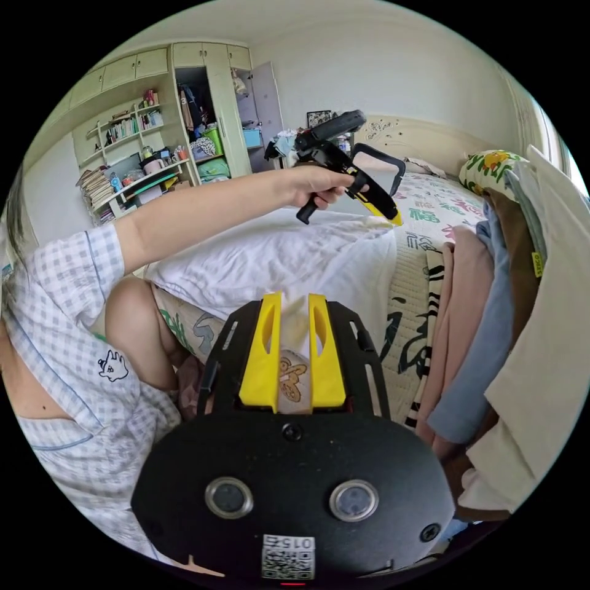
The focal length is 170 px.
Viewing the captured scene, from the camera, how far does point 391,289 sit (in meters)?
0.244

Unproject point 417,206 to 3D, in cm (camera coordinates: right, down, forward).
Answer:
(45.2, -34.0, 48.8)

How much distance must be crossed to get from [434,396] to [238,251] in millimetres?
393

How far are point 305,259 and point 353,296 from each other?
0.107m

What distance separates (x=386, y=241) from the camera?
0.324 meters

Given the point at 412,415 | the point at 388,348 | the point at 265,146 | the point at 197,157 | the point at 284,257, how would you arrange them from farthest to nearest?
the point at 265,146
the point at 197,157
the point at 284,257
the point at 388,348
the point at 412,415

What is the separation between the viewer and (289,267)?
28.6cm

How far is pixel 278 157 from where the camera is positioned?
1.853m

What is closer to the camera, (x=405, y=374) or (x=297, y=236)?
(x=405, y=374)

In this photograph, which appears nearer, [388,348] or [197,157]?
[388,348]

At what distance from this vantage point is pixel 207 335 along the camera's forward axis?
28.7 cm

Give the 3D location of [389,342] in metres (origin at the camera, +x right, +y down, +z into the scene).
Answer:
(0.116, 0.053, 0.190)

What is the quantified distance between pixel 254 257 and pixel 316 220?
193 millimetres

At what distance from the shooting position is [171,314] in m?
0.354

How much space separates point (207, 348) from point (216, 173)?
105.59 inches

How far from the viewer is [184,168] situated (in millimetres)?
1616

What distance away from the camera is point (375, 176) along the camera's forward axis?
93.3cm

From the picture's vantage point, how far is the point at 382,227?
0.360m

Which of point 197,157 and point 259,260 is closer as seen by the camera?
point 259,260

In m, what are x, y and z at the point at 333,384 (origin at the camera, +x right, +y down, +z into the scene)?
(0.016, 0.034, 0.064)

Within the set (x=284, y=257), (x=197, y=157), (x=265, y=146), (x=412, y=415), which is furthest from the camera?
(x=265, y=146)

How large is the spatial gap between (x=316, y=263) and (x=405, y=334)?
0.172 m

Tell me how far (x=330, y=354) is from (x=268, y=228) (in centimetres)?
37.8
